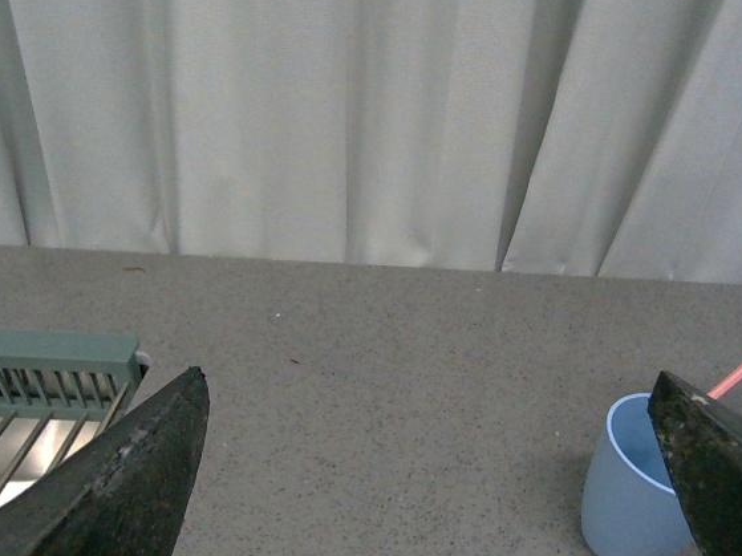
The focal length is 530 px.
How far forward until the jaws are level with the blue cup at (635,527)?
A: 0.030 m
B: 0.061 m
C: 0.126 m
C
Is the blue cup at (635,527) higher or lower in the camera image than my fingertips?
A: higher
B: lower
B
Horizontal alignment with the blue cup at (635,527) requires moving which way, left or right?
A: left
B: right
B
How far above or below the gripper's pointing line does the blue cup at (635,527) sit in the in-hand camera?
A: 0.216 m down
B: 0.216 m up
A
